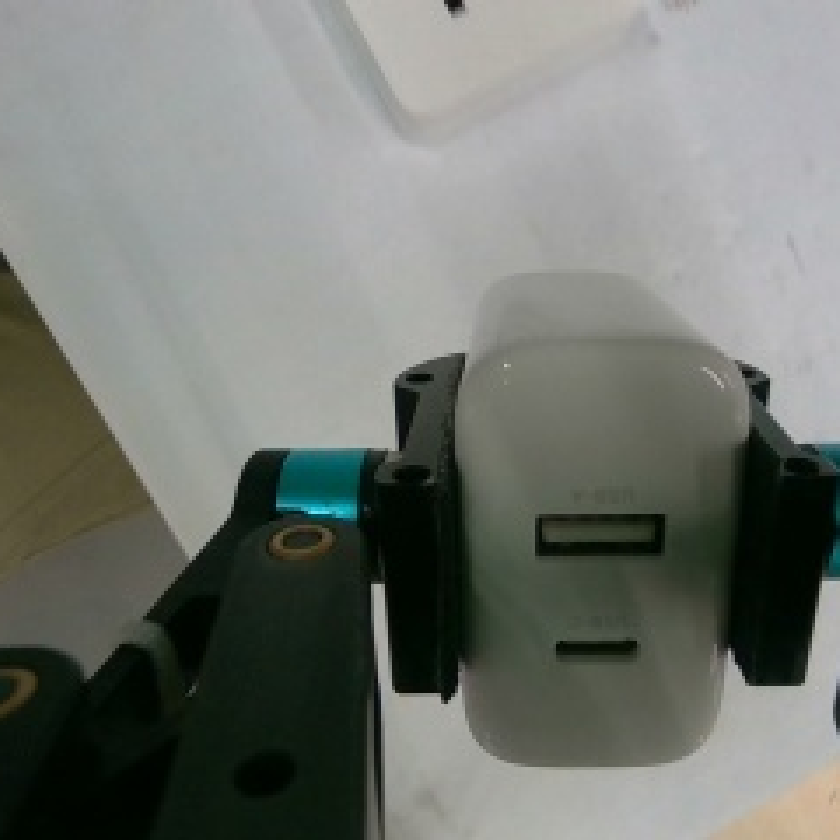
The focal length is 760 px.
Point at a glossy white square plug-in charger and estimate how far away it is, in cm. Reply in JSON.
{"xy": [600, 411], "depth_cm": 8.4}
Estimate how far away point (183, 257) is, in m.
0.249
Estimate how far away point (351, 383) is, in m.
0.259
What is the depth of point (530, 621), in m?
0.092
